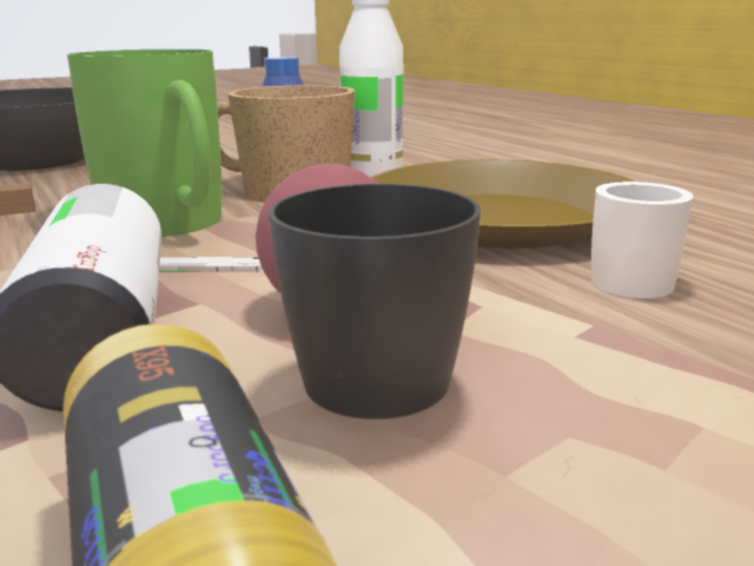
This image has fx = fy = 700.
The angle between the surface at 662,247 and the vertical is 2°.
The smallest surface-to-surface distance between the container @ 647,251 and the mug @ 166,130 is 0.21 meters.
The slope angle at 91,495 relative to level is 49°.
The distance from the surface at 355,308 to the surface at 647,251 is 0.17 meters.
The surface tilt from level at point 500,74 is 90°.
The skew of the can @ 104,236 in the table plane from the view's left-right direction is 75°.
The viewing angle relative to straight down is 69°.
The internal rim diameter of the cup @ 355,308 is 0.07 meters.
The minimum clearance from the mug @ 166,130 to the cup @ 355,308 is 0.15 meters.
